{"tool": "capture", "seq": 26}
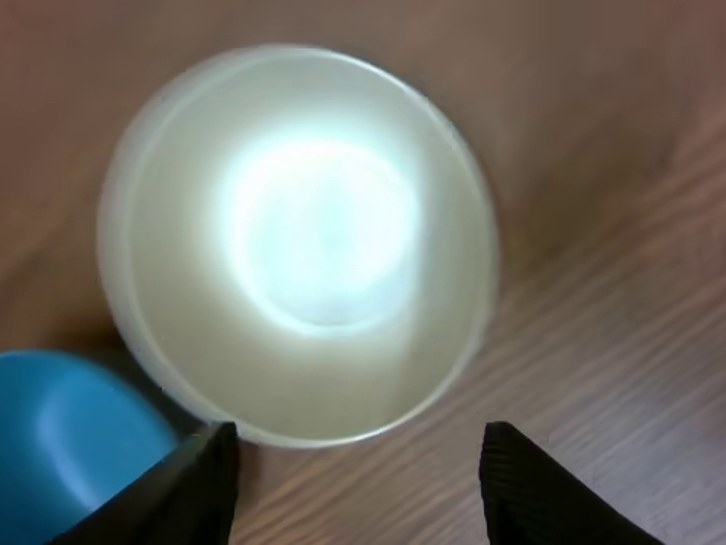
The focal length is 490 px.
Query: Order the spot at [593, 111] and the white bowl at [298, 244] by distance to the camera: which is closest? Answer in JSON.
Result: {"result": "spot at [593, 111]"}
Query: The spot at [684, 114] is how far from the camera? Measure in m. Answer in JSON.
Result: {"result_m": 0.228}
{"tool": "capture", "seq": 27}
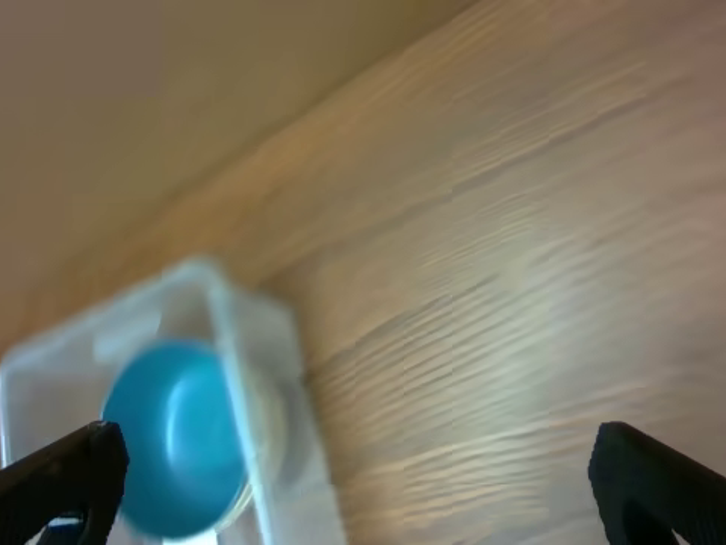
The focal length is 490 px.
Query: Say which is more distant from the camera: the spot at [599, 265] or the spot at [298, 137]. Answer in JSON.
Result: {"result": "spot at [298, 137]"}
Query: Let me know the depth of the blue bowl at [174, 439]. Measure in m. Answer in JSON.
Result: {"result_m": 0.486}
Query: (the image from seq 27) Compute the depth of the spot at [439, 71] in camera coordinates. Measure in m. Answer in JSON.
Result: {"result_m": 0.482}
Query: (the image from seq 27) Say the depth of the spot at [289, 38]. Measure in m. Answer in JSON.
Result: {"result_m": 0.448}
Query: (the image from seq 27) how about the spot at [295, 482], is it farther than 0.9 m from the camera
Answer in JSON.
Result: {"result": false}
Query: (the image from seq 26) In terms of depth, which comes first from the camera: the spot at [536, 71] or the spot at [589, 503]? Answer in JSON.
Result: {"result": "spot at [589, 503]"}
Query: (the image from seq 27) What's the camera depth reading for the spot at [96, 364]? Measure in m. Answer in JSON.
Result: {"result_m": 0.510}
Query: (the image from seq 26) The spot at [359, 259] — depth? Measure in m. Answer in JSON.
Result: {"result_m": 0.266}
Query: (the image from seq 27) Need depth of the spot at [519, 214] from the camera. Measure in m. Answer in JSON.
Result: {"result_m": 0.427}
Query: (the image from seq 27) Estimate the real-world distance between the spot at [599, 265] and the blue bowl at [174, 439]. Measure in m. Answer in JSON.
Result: {"result_m": 0.425}
